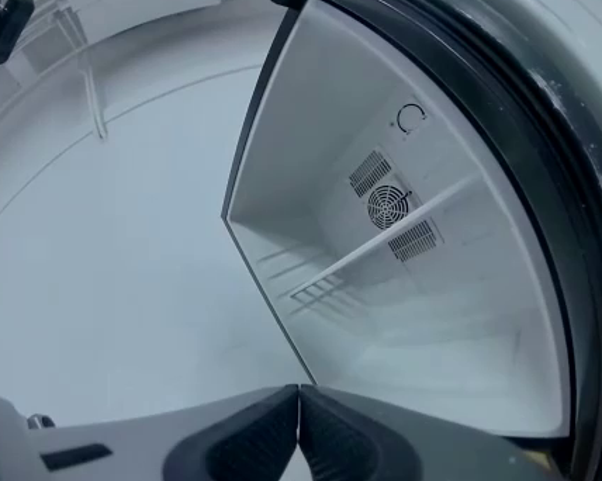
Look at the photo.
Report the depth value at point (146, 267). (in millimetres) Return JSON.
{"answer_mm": 604}
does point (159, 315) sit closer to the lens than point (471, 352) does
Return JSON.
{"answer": false}
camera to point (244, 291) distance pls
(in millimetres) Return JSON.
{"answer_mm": 637}
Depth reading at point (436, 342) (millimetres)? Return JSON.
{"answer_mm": 317}
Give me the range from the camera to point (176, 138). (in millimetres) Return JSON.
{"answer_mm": 784}
